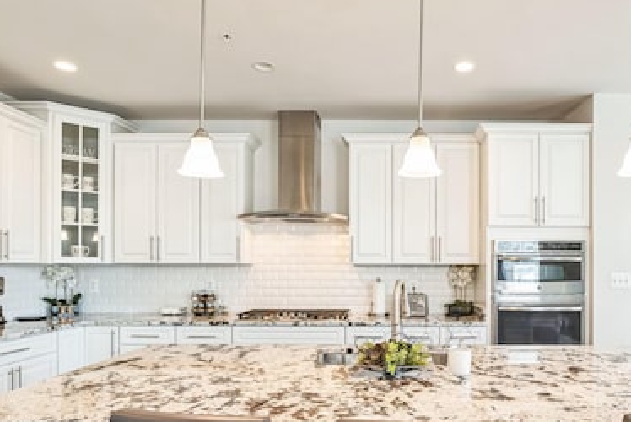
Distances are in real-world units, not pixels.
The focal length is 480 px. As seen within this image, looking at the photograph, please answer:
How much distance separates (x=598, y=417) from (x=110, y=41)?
3.21 m

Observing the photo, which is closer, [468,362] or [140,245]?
[468,362]

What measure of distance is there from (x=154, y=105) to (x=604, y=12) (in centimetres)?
355

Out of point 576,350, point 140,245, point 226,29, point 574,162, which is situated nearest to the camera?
point 576,350

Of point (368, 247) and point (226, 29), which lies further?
point (368, 247)

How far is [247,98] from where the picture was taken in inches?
165

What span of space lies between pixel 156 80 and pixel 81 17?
0.94 meters

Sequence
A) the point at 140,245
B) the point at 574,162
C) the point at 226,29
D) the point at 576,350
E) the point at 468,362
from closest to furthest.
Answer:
the point at 468,362 → the point at 576,350 → the point at 226,29 → the point at 574,162 → the point at 140,245

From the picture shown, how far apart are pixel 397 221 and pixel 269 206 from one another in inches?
50.9

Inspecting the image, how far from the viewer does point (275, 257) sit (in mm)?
4613

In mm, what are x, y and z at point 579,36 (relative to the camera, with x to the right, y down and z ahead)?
(1546, -1023, 2665)

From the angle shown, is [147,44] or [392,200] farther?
[392,200]

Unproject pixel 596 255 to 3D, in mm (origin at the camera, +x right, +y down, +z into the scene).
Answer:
(2206, 349, 3477)

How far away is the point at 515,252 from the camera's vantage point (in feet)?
12.0

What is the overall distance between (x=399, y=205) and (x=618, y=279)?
6.13 feet

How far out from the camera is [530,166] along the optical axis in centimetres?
367

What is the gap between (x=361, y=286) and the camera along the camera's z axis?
444 centimetres

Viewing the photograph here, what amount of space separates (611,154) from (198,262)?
3543mm

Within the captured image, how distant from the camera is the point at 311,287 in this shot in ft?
14.8

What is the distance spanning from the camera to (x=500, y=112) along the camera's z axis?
420cm

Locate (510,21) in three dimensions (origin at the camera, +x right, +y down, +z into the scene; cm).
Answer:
(107, -104, 256)

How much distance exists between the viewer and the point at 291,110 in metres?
4.42

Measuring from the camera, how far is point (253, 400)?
1665 millimetres
